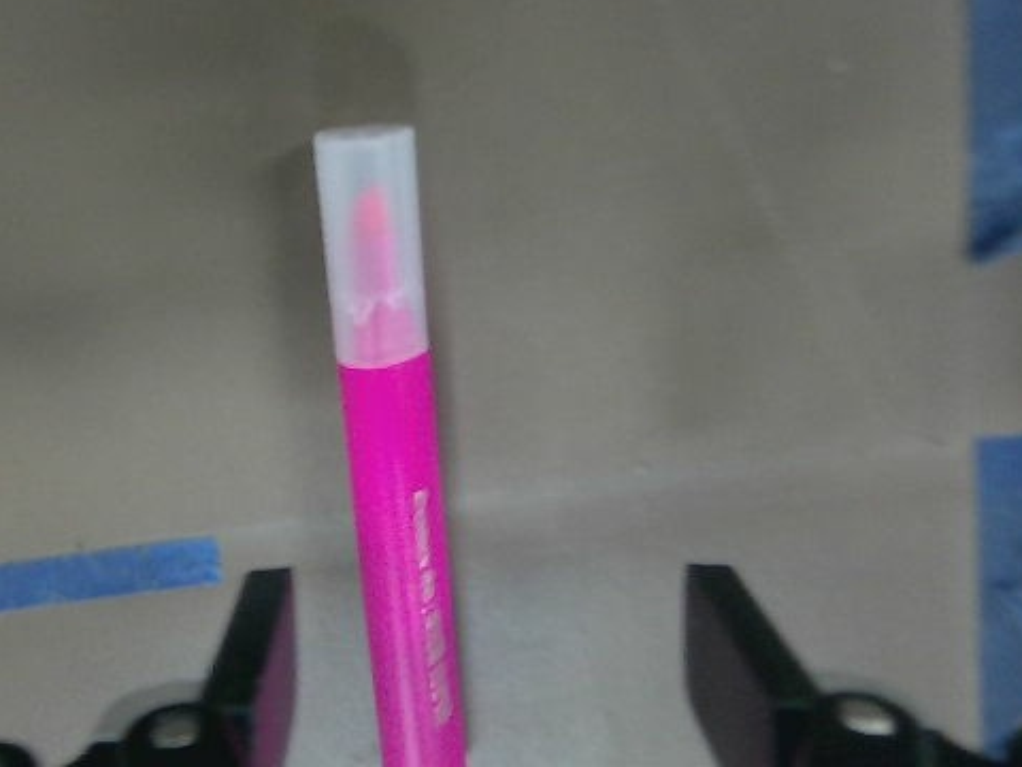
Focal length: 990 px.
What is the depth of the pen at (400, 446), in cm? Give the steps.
True size ≈ 1.6 cm
Edge pixels: (345, 451), (438, 443)
Size in pixels = √((438 - 345)² + (451 - 443)²) = 93 px
Depth = focal length × true size / size in pixels = 990 × 1.6 / 93 = 17.0 cm
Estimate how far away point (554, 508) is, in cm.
17.5
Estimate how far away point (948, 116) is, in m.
0.15
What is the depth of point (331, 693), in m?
0.19
